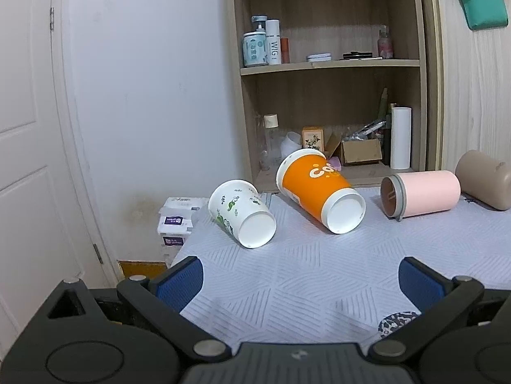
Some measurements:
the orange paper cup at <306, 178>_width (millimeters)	68
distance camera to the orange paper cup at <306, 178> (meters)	0.43
